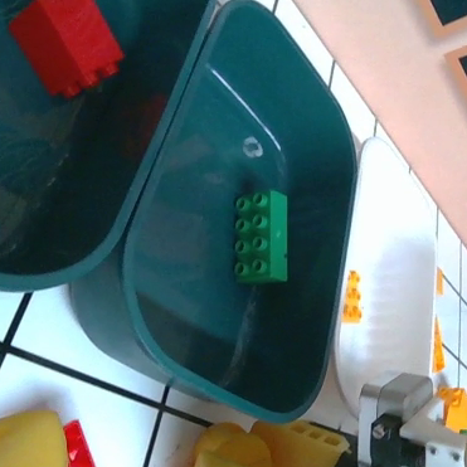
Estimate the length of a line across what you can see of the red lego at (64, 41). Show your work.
Physical span ≈ 4.3 cm
Endpoints: (29, 61), (103, 20)
Span in the image = √((103 - 29)² + (61 - 20)²) = 85 px
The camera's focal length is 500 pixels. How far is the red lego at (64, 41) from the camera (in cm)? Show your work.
Distance from the camera = focal length · physical span / span in the image = 500 · 4.3 / 85 = 25.3 cm
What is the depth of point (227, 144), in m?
0.368
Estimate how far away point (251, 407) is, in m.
0.251
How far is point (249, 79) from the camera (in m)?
0.367
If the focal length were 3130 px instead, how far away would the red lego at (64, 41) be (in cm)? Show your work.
Distance from the camera = focal length · physical span / span in the image = 3130 · 4.3 / 85 = 158.3 cm
